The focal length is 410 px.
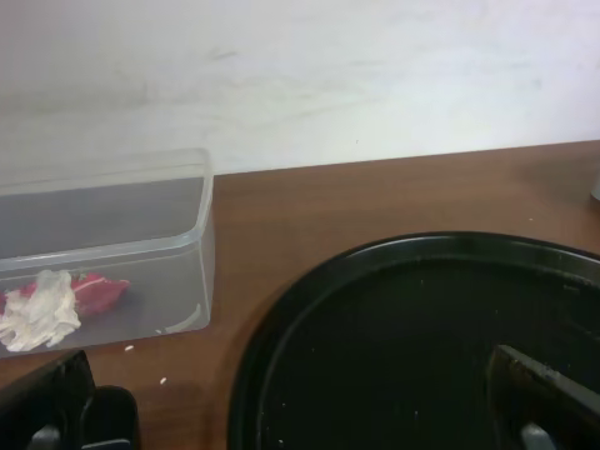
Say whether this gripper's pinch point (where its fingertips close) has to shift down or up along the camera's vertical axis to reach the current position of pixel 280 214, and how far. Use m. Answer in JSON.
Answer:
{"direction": "up", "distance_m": 0.047}

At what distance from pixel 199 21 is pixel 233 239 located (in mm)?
284

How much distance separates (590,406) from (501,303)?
11.99 inches

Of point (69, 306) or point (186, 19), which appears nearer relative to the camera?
point (69, 306)

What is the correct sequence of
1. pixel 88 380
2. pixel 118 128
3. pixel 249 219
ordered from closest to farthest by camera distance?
1. pixel 88 380
2. pixel 249 219
3. pixel 118 128

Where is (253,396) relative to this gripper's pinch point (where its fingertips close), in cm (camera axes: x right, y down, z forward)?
(-2.9, 8.1, 17.6)

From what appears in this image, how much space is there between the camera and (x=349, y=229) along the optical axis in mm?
467

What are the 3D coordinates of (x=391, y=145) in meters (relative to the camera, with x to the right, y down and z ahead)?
(0.140, -0.122, 0.626)

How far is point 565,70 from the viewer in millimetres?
595

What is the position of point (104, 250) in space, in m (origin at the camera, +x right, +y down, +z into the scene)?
(-0.132, 0.017, 0.269)

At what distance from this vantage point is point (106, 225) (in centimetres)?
45.3

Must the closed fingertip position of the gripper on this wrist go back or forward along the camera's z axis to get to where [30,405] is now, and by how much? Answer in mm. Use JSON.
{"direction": "back", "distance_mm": 23}

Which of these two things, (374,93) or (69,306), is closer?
(69,306)

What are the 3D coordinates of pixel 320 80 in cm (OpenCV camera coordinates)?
(2.8, -20.1, 56.6)

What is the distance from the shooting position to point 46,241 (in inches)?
17.84

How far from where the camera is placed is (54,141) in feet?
1.86

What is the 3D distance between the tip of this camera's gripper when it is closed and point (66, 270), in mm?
236

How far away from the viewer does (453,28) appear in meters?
0.55

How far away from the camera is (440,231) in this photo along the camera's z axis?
1.349ft

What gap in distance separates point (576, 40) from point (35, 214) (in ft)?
2.42

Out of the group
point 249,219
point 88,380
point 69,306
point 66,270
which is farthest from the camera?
point 249,219

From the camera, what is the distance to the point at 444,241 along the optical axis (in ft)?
1.32

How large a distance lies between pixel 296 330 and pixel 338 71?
1.252 ft

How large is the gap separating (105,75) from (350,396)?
500mm

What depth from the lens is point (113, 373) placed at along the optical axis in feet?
1.00

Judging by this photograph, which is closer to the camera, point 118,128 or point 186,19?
point 186,19

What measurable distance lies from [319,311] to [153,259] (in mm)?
146
